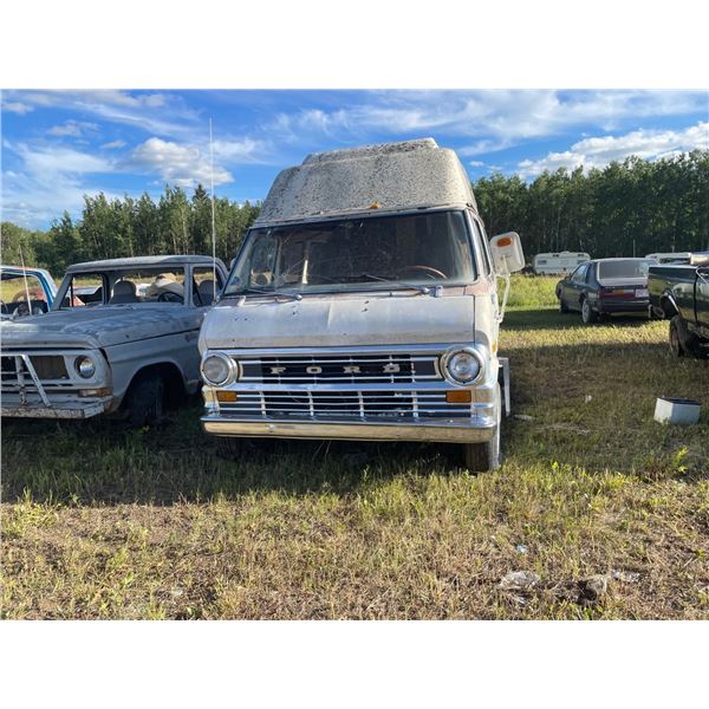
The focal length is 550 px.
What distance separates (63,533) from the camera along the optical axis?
11.7 ft

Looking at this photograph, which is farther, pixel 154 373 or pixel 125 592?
pixel 154 373

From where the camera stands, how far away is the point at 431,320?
3557 millimetres

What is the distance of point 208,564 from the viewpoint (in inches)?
124

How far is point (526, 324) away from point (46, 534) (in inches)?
440

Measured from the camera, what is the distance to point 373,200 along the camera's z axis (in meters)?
4.67

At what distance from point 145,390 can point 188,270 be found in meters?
1.77

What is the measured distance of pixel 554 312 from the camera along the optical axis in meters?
15.3

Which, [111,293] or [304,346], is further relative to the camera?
[111,293]

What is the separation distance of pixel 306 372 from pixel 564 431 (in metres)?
2.64

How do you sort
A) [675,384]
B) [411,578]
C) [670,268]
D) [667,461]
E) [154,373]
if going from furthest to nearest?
[670,268], [675,384], [154,373], [667,461], [411,578]

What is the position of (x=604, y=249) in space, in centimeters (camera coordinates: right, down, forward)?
(1775, -743, 3903)

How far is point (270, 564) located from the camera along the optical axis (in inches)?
121

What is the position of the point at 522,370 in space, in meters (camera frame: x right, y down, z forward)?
(2.36, 0.22, 7.70)

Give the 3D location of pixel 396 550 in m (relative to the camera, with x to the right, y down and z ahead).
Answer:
(0.24, 1.11, 3.12)

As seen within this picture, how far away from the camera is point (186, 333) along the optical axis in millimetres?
5836

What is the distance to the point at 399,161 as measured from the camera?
16.3ft

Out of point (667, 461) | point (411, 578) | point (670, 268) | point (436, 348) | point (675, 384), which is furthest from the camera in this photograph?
point (670, 268)

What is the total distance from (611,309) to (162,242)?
1725 centimetres

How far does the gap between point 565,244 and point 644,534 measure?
42331 millimetres

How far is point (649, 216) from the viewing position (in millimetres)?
38781

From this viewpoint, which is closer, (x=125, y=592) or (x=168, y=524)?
(x=125, y=592)

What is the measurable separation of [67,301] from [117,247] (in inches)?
770
